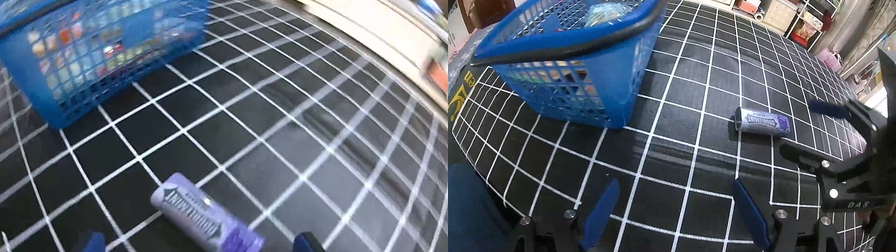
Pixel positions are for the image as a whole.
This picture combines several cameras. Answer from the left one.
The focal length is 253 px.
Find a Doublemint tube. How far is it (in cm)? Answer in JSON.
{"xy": [207, 222], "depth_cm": 15.3}
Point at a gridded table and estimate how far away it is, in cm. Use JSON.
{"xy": [321, 152], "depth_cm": 21.1}
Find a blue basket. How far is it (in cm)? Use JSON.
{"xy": [99, 20], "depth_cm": 16.3}
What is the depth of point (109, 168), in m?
0.199
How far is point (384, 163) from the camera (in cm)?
20.5
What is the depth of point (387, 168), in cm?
20.1
